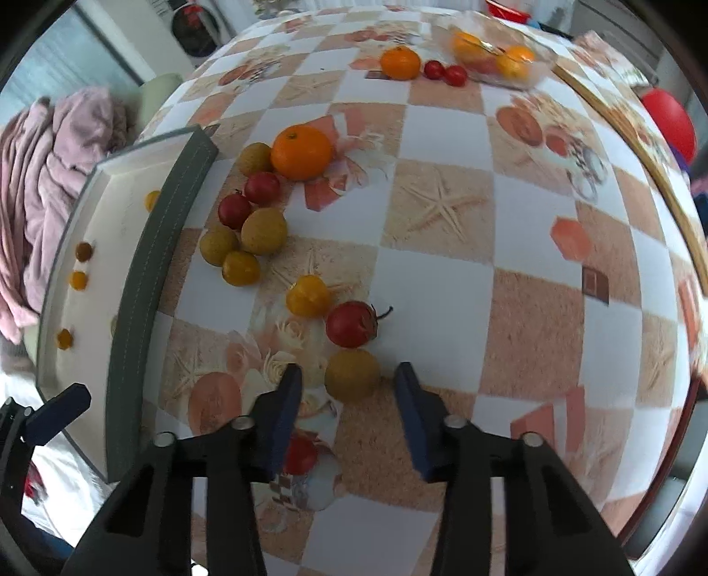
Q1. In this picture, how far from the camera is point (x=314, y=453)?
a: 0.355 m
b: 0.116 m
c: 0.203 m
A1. b

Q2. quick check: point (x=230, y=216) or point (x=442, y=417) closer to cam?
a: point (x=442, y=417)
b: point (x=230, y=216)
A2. a

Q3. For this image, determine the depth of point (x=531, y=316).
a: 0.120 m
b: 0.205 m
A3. a

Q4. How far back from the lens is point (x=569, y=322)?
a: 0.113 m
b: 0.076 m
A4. a

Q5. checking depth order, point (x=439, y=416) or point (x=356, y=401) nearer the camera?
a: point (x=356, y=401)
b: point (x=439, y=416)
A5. b

